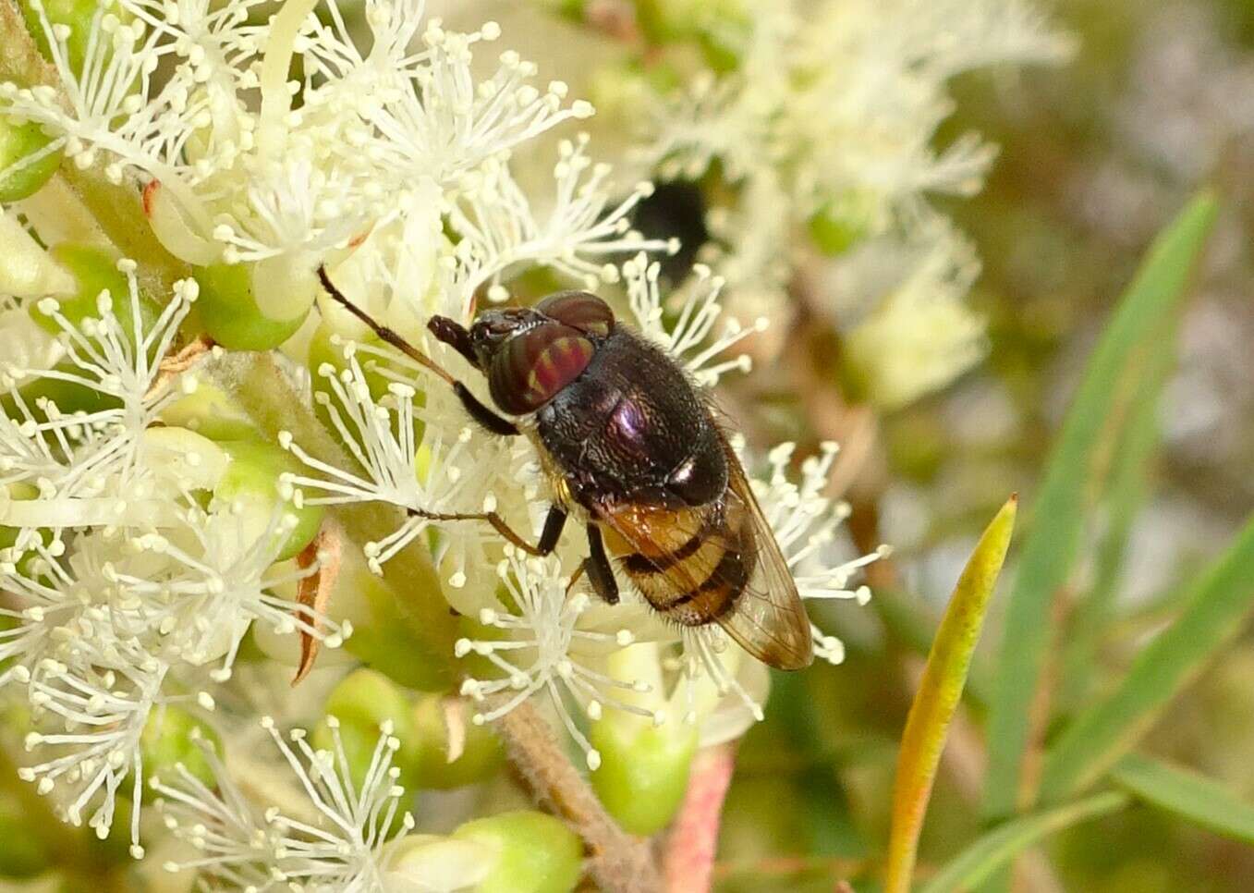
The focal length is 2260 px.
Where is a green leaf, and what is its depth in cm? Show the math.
Pixel: (1078, 491)
Edges: (983, 807), (1204, 194)
Apparent size = sqrt((1204 - 983)**2 + (807 - 194)**2) = 652 px
Physical size ~ 1.6 cm
Distance = focal length * physical size / apparent size = 2260 * 1.6 / 652 = 5.5 cm
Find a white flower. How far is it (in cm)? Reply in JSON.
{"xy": [407, 463], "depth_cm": 4.2}
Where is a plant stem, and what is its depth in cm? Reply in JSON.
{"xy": [354, 519], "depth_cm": 4.3}
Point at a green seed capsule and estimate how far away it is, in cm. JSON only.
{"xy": [642, 769], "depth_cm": 4.5}
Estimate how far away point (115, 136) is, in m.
0.039
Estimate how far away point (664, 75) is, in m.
0.059
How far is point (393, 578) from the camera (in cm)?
4.3
